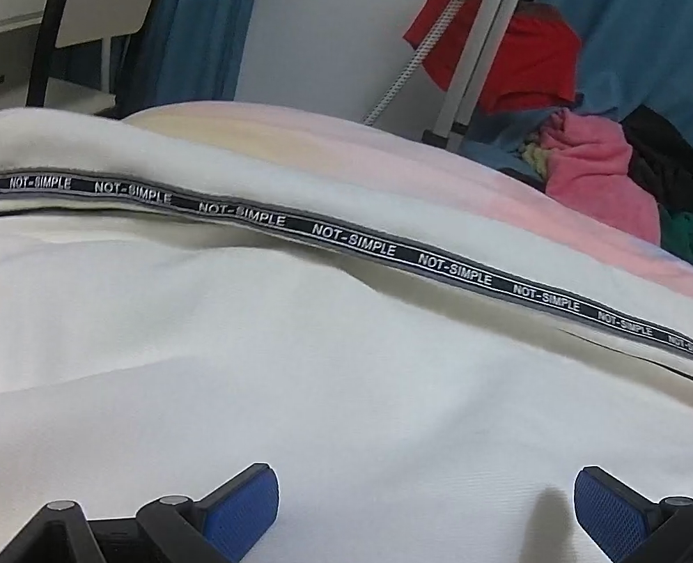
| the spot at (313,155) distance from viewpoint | 450 millimetres. |
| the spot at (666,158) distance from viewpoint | 1248 millimetres. |
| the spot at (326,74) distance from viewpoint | 1675 millimetres. |
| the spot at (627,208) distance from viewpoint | 1150 millimetres. |
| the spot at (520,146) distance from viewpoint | 1375 millimetres. |
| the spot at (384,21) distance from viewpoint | 1545 millimetres. |
